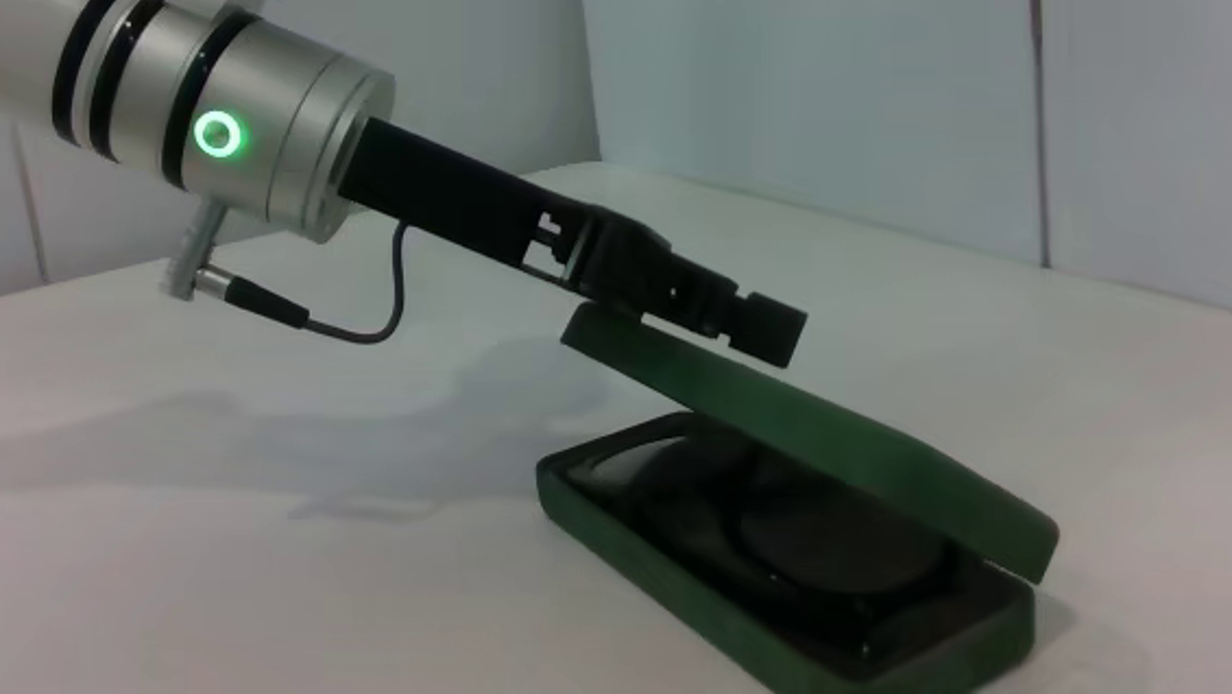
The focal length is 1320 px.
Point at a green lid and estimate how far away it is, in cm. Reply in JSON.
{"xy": [836, 441], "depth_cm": 35.5}
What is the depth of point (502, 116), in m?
0.95
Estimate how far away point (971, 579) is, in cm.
36.1
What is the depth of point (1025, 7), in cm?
62.0
